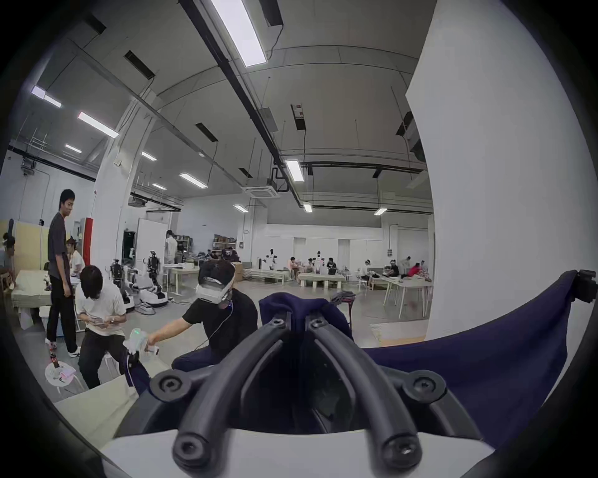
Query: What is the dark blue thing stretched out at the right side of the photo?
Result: A piece of cloth
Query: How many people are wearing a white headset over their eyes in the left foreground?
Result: One person
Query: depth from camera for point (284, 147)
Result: 20.1 ft
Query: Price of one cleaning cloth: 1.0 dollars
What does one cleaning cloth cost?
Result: One cleaning cloth costs 1.0 dollars.
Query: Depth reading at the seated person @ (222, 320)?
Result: 3.4 ft
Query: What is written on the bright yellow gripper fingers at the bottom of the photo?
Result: The gripper fingers are black rather than yellow, and no writing can be seen on them.
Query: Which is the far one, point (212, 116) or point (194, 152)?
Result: point (194, 152)
